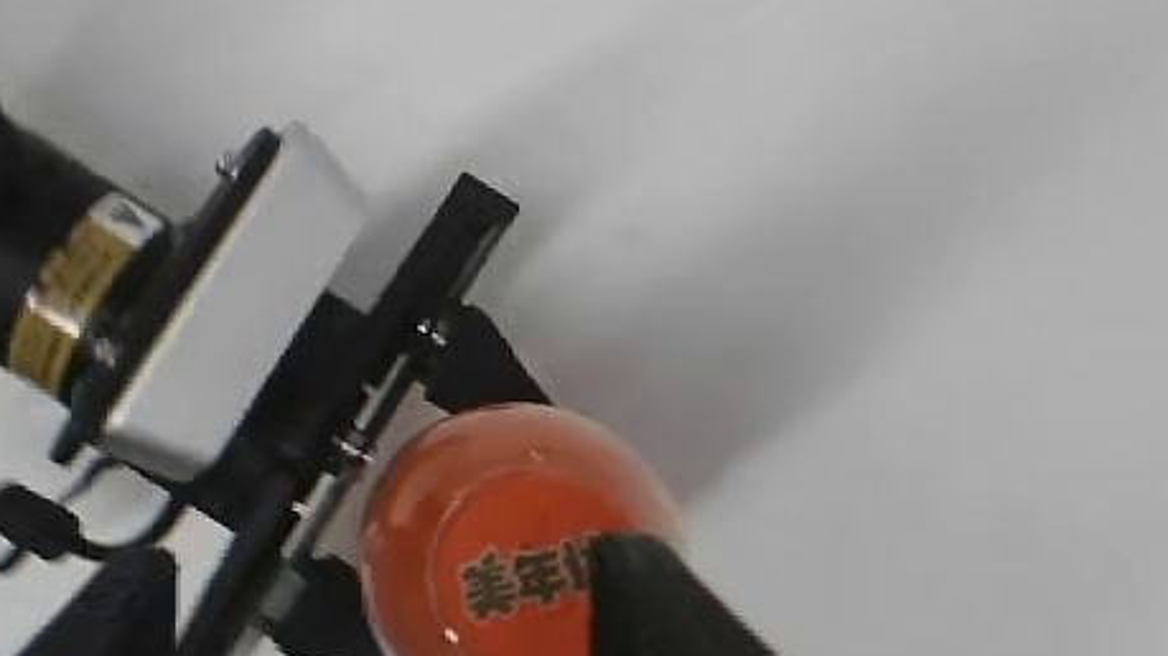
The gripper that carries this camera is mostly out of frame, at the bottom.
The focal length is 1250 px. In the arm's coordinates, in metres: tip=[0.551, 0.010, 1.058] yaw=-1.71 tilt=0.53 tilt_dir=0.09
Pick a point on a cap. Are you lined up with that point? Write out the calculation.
Cap: pixel (505, 568)
Going straight down, the gripper lands at: (434, 586)
Error right in the picture ≈ 0.010 m
Error up in the picture ≈ 0.002 m
Picture right, in the arm's axes = (cos(yaw), sin(yaw)) = (cos(-1.71), sin(-1.71)) = (-0.139, -0.990)
Picture up, in the arm's axes = (-sin(yaw), cos(yaw)) = (0.990, -0.139)
Move = error right * picture right + error up * picture up = 0.010 * (-0.139, -0.990) + 0.002 * (0.990, -0.139) = (0.001, -0.010) m
Target = tip + move = (0.551, 0.010) + (0.001, -0.010) = (0.552, 0.000) m
Length of the move = sqrt(0.001^2 + (-0.010)^2) = 0.010 m
Lined up (within 0.02 m)? 0.010 < 0.02, so yes
